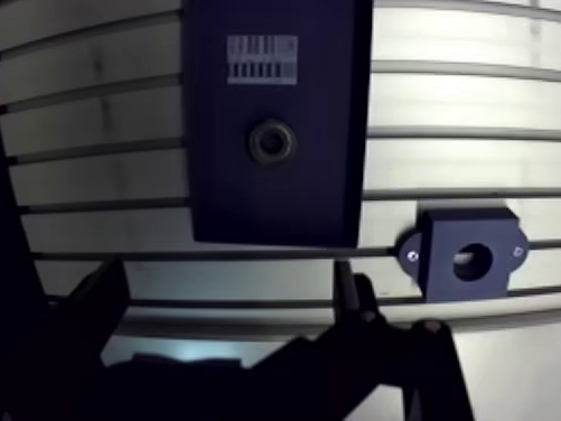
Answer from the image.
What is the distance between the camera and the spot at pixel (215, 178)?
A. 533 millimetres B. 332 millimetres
B
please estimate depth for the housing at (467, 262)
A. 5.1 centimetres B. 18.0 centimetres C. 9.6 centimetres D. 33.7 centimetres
D
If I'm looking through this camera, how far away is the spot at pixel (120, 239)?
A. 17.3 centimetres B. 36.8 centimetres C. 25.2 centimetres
B
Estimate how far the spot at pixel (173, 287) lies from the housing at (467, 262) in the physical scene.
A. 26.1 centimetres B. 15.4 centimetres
A
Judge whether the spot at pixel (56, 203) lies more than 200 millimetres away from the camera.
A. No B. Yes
B
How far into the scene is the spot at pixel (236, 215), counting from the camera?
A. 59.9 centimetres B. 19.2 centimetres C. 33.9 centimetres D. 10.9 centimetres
C
